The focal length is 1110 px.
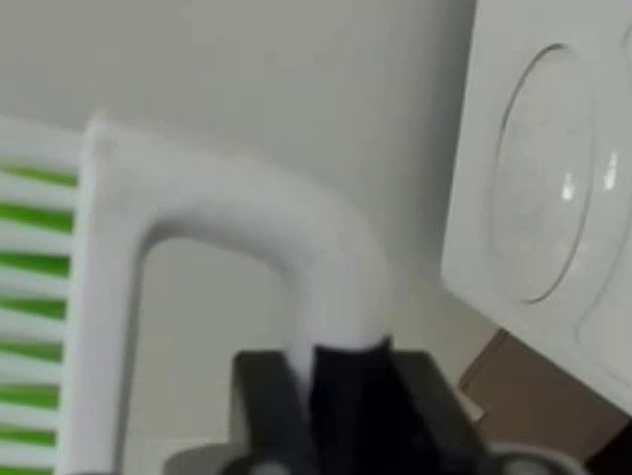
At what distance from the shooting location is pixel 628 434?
0.44m

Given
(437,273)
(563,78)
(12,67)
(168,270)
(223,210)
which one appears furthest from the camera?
(437,273)

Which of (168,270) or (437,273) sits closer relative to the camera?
(168,270)

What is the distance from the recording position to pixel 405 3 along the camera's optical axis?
283 mm

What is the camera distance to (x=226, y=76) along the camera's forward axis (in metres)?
0.26

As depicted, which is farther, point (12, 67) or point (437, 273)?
point (437, 273)

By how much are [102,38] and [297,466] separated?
132mm

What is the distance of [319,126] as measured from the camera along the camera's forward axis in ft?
0.93

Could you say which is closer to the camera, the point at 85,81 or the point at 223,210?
the point at 223,210

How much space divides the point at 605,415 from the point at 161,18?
26.0 centimetres

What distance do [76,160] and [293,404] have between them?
51mm

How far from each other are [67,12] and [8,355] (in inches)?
3.19

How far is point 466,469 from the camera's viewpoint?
0.13 metres

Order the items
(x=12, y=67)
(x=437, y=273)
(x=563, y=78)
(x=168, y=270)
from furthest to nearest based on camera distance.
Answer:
(x=437, y=273) → (x=168, y=270) → (x=563, y=78) → (x=12, y=67)

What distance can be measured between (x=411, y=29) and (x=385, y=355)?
0.462 feet

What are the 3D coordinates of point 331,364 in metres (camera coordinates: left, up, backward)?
(-0.002, -0.019, -0.167)

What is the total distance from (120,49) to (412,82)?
9.0 cm

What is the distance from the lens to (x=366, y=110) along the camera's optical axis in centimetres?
29.0

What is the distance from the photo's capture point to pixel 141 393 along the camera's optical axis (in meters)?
0.29

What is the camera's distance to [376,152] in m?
0.30

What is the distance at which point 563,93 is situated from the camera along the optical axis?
253 mm

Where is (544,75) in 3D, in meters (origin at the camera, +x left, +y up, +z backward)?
(-0.048, 0.035, -0.256)

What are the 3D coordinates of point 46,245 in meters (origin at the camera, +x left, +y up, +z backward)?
(0.042, -0.001, -0.169)
